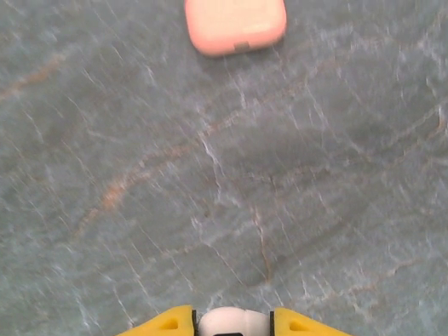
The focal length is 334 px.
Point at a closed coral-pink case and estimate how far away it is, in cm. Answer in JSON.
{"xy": [234, 24], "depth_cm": 19.3}
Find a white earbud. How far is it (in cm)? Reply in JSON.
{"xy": [232, 334], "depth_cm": 8.4}
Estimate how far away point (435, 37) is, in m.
0.203
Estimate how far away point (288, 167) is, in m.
0.191
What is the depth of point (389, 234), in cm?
17.9
